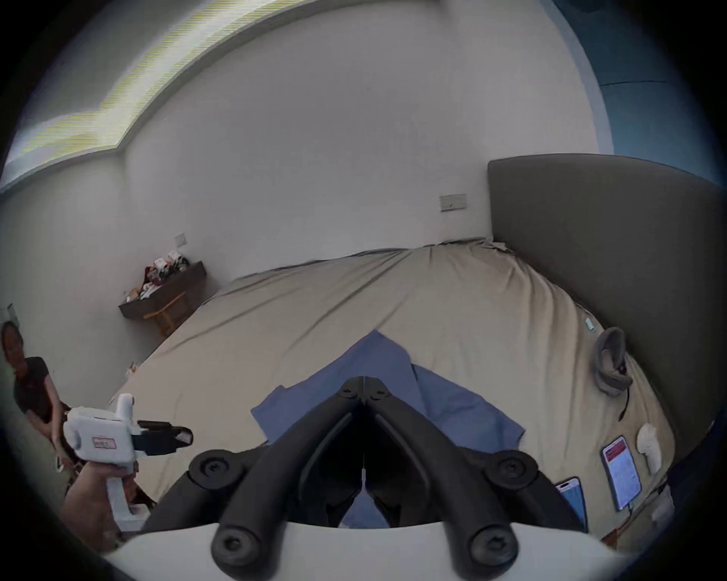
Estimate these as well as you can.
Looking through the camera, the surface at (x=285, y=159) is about 1130 mm away.
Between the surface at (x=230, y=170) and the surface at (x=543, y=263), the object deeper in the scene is the surface at (x=230, y=170).
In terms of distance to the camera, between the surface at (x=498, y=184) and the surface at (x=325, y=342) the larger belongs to the surface at (x=498, y=184).
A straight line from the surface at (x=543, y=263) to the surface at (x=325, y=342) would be 933 mm long.
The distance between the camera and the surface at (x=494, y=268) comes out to 865 mm.
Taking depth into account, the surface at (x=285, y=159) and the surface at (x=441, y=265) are 1124 mm apart.
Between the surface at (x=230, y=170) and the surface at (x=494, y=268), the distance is 1714 mm.
